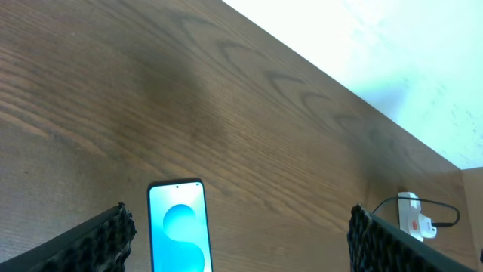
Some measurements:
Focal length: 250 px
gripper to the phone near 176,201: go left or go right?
left
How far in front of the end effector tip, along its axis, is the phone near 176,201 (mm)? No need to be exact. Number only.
179
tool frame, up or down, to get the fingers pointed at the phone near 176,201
down
